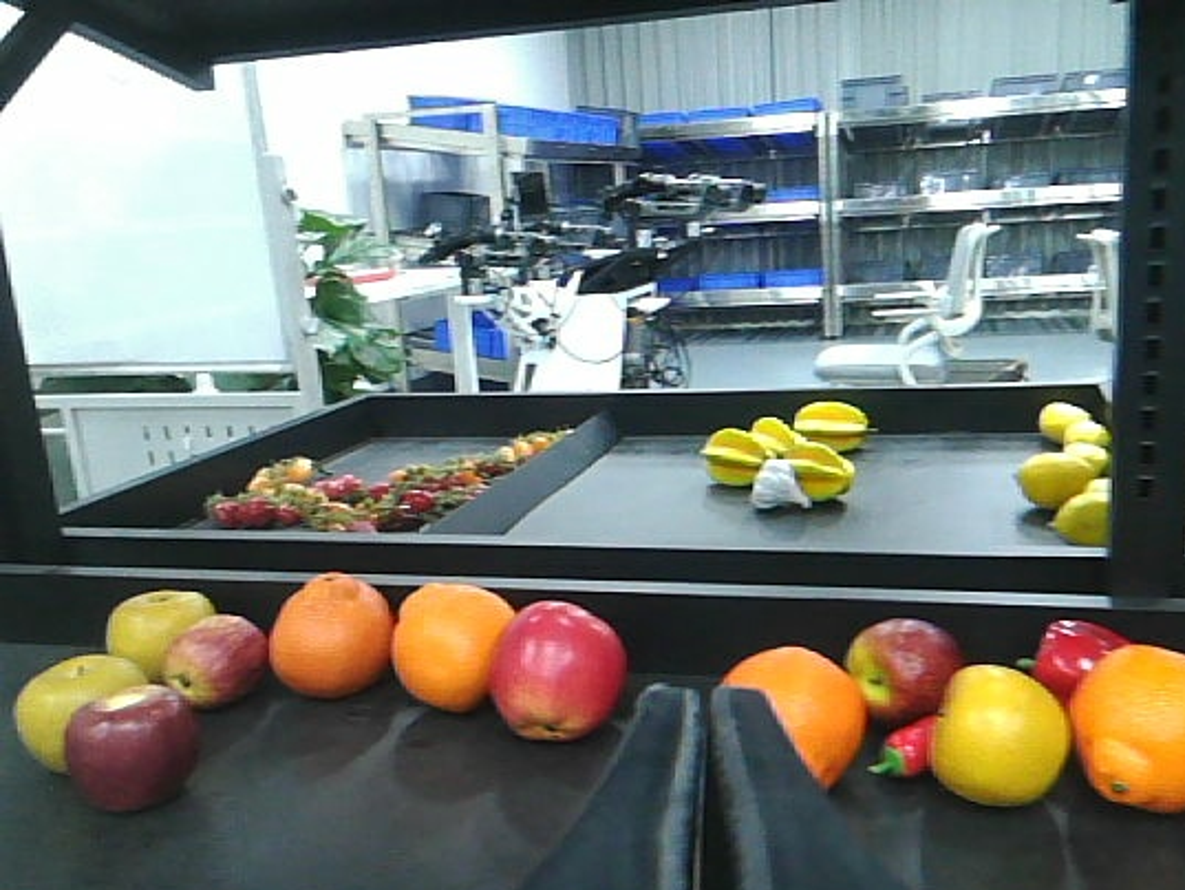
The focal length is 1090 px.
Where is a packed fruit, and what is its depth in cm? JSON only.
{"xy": [292, 491], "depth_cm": 139.5}
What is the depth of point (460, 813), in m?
0.69
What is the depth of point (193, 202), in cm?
166.1
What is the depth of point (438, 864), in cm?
63.8
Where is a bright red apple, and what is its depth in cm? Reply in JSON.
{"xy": [217, 661], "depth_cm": 84.3}
